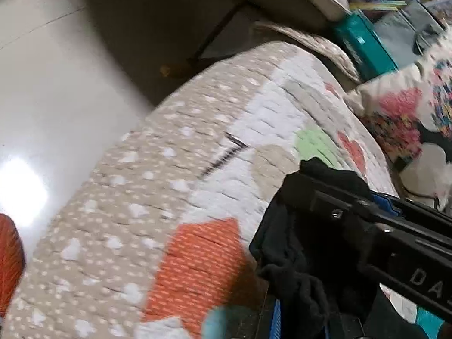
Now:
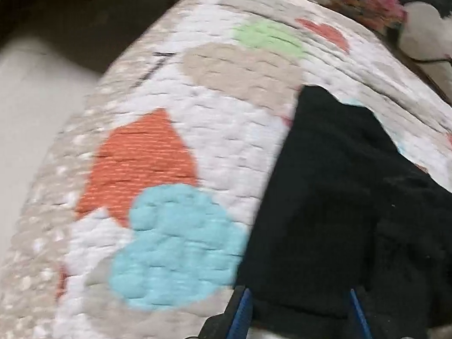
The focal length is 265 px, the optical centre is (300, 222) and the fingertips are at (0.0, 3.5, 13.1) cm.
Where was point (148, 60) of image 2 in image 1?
[219, 140]
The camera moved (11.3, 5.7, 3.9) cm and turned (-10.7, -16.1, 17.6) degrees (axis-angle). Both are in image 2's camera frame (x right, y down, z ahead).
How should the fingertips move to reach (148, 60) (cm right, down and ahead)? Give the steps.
In image 1: (219, 140)
Lens distortion: too large to triangulate
Depth by eye ≈ 19.5 cm
Right of the camera ≈ -15.1 cm
Down from the camera ≈ -16.1 cm
From the fingertips = (right, down, depth) − fingertips = (-15.1, -16.1, 19.5) − (0.0, 3.5, 13.1) = (-15.1, -19.6, 6.4) cm
Between the fingers? no
